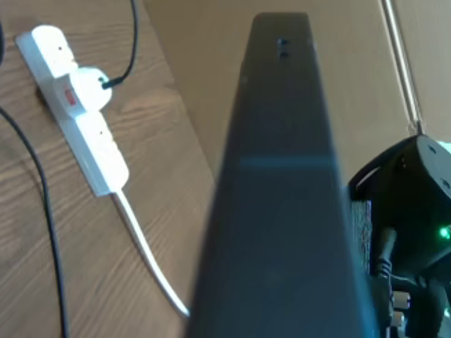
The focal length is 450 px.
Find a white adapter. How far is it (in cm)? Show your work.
Position in the image: (71, 84)
Endpoints: (44, 25), (123, 184)
Span in pixels = √((123 - 44)² + (184 - 25)²) = 178 px
Actual span ≈ 20.6 cm
Distance = focal length × actual span / span in pixels = 450 × 20.6 / 178 = 52.1 cm
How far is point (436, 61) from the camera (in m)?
0.877
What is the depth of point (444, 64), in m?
0.878
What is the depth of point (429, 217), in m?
0.215
